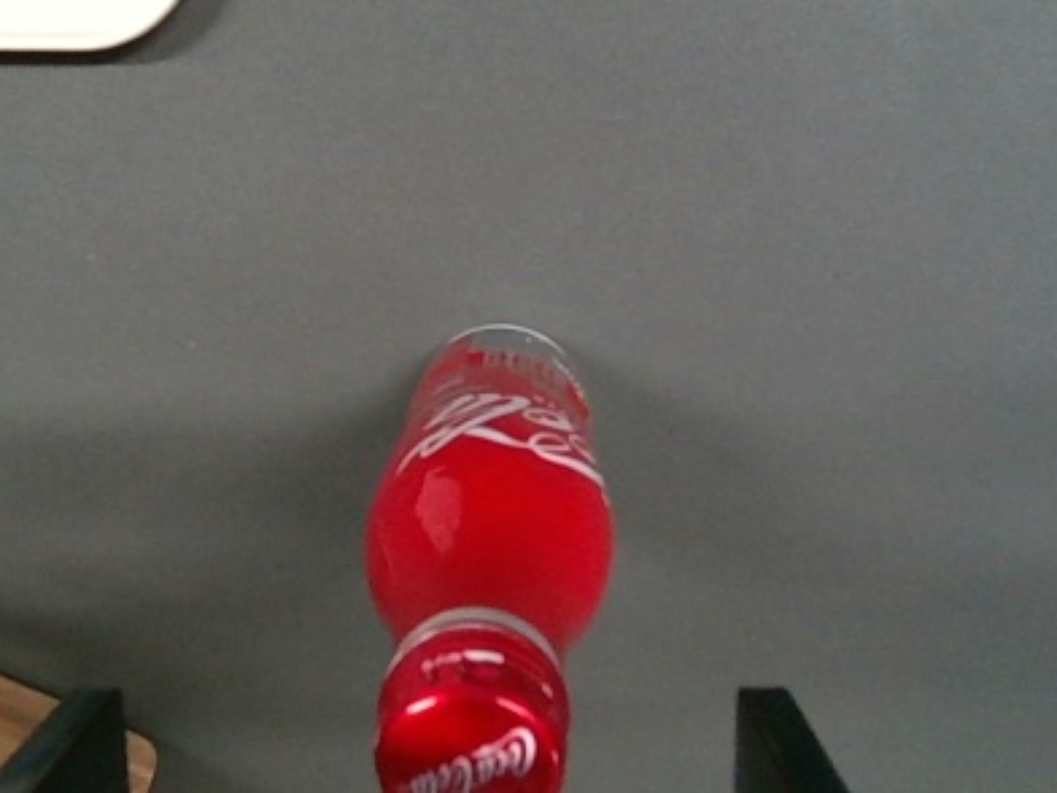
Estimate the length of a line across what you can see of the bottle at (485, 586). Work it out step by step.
True size: about 4.5 cm
Edges: (370, 586), (602, 586)
Apparent size = 602 - 370 = 232 px
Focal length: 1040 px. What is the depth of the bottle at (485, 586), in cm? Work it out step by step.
Distance = focal length * true size / apparent size = 1040 * 4.5 / 232 = 20.2 cm
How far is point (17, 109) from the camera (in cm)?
30.2
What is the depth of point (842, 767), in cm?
34.5
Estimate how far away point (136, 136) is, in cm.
30.3
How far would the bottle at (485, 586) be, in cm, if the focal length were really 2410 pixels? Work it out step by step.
Distance = focal length * true size / apparent size = 2410 * 4.5 / 232 = 46.7 cm
